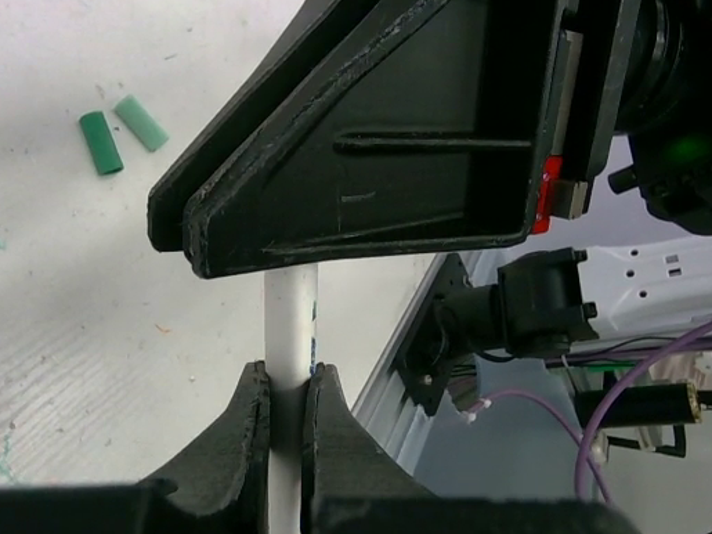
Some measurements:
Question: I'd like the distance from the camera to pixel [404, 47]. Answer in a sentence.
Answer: The z-distance from the camera to pixel [404, 47] is 4.4 inches.

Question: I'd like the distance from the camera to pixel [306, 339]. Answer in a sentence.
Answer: The z-distance from the camera to pixel [306, 339] is 4.8 inches.

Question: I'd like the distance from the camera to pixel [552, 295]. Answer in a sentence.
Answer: The z-distance from the camera to pixel [552, 295] is 17.8 inches.

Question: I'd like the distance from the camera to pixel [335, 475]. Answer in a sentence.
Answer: The z-distance from the camera to pixel [335, 475] is 2.9 inches.

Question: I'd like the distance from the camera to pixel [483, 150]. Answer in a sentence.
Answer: The z-distance from the camera to pixel [483, 150] is 5.0 inches.

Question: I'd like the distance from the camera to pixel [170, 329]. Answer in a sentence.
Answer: The z-distance from the camera to pixel [170, 329] is 11.3 inches.

